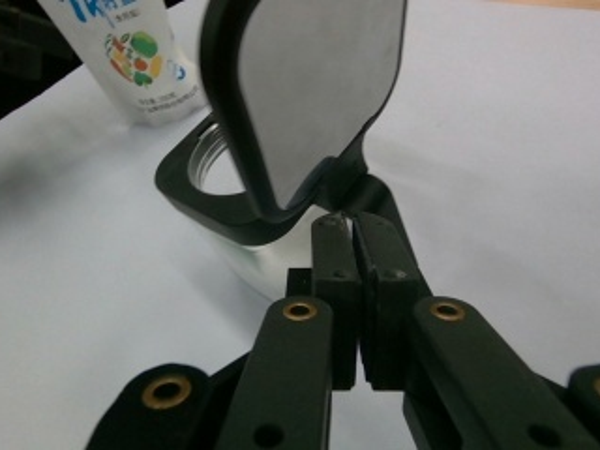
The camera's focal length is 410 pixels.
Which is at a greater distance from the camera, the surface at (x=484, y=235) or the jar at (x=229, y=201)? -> surface at (x=484, y=235)
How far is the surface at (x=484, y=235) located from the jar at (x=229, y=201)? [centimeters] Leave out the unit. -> 12.9
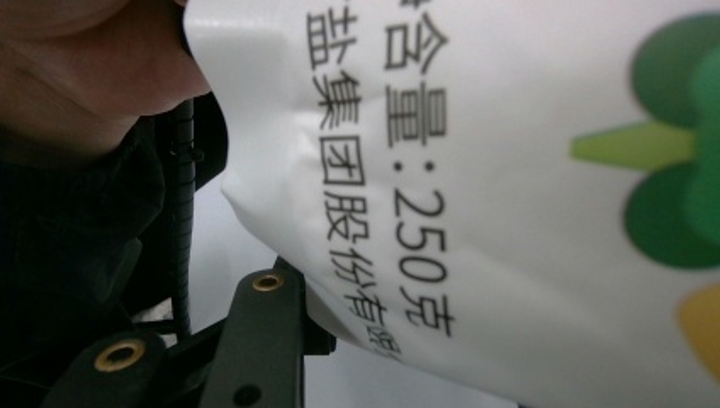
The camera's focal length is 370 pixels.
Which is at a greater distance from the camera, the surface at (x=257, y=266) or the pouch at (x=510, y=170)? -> surface at (x=257, y=266)
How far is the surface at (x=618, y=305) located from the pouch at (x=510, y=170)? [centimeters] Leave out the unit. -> 2.2
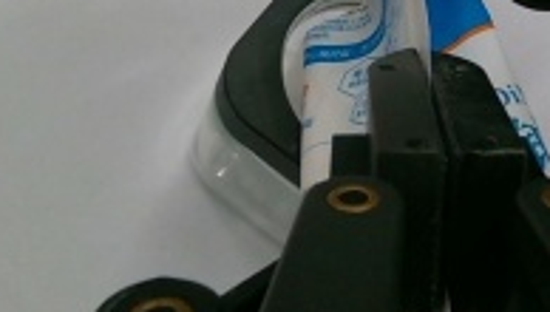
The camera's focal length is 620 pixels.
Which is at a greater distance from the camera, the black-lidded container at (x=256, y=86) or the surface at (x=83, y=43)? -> surface at (x=83, y=43)
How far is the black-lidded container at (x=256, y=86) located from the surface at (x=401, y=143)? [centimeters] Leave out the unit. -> 8.7
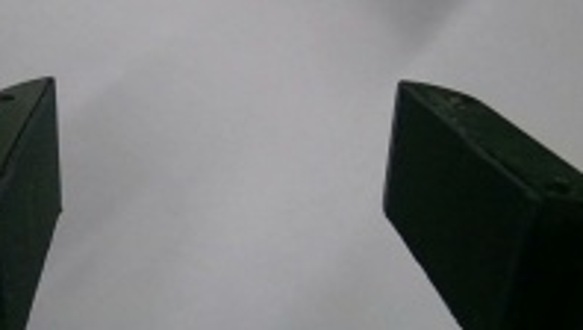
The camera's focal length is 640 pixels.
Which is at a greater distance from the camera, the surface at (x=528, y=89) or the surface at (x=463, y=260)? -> surface at (x=528, y=89)
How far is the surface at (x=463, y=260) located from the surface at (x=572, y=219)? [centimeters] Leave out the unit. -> 1.6
